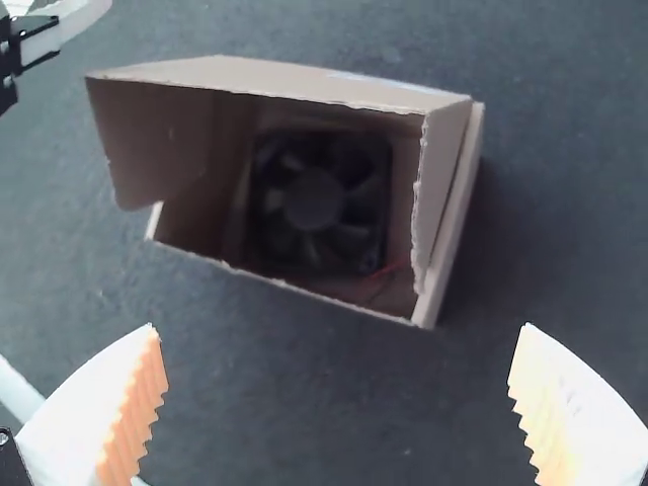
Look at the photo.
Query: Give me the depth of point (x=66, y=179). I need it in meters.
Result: 0.460
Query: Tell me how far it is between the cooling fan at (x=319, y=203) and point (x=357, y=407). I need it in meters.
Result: 0.141
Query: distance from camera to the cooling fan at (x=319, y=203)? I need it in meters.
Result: 0.376
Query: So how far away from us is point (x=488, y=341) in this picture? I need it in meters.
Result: 0.353
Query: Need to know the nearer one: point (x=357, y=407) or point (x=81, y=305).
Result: point (x=357, y=407)
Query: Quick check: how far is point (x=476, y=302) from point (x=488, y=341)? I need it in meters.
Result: 0.028
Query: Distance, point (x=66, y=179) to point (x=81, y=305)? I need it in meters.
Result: 0.120
